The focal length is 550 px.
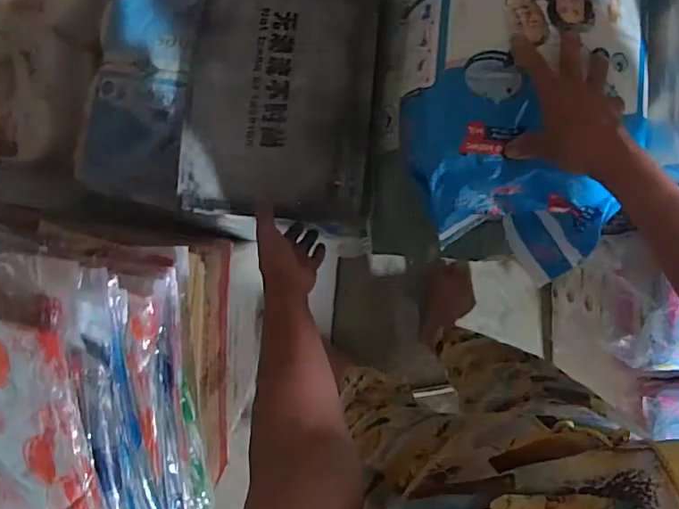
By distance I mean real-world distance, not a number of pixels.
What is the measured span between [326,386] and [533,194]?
0.259m

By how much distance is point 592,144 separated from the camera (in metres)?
0.364

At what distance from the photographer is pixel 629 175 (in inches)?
13.60

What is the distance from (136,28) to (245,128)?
281 mm

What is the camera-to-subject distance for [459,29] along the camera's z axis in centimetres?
44.4

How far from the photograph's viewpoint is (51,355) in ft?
1.106

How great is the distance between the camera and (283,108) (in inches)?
24.80

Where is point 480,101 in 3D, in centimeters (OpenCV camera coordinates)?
(12.1, -13.2, 45.0)

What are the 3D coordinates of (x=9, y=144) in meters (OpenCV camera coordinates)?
(-0.502, -0.138, 0.702)

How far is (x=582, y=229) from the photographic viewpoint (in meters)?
0.505

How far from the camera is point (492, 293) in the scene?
122.9cm

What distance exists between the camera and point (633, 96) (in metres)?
0.462

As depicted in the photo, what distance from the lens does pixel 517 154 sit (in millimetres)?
462

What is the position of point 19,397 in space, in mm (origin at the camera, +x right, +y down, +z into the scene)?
(-240, 111, 346)
